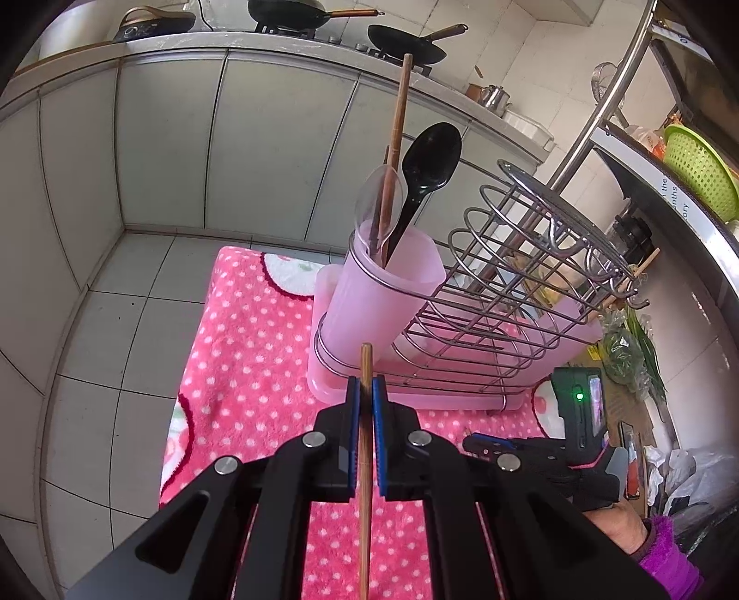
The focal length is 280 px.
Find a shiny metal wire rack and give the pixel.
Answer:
(522, 277)

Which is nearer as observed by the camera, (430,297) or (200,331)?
(430,297)

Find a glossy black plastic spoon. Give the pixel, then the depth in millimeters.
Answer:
(427, 171), 166 millimeters

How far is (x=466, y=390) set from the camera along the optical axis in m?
0.289

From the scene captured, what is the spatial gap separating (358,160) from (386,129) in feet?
0.474

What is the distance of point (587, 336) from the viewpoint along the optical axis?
0.722ft

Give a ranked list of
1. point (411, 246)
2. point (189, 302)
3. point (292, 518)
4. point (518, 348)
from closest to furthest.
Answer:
1. point (292, 518)
2. point (411, 246)
3. point (518, 348)
4. point (189, 302)

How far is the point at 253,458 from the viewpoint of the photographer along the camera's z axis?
0.680 feet

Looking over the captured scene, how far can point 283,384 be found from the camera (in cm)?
26.2

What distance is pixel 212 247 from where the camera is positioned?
3.202 feet

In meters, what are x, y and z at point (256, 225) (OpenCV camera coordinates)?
(-0.418, -0.332, 0.985)

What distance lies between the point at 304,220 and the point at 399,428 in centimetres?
103.0

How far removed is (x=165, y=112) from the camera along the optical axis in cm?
54.1

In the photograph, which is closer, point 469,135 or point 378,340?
point 378,340

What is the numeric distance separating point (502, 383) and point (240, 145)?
3.051 feet

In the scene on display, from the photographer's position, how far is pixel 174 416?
19.7 centimetres

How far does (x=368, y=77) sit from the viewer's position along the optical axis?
62.0cm

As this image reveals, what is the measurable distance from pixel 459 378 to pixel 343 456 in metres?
0.246

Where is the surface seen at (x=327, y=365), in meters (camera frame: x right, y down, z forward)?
(-0.034, 0.046, 0.246)
